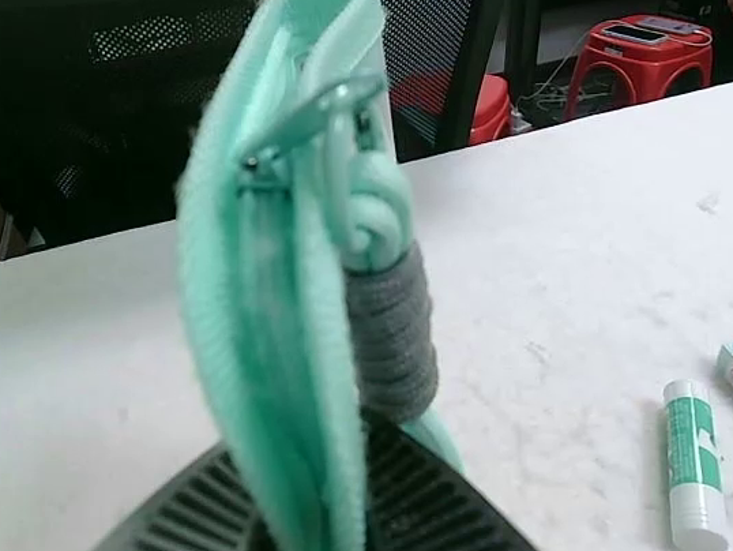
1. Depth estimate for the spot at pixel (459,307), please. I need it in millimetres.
365 millimetres, roughly.
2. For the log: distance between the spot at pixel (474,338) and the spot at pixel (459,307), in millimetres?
27 millimetres or so.
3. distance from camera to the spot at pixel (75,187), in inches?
Approximately 23 inches.
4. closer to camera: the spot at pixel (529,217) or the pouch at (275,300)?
Going with the pouch at (275,300).
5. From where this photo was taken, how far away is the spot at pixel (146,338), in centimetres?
Around 36 centimetres.
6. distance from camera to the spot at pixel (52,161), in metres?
The spot at pixel (52,161) sits about 0.56 metres away.
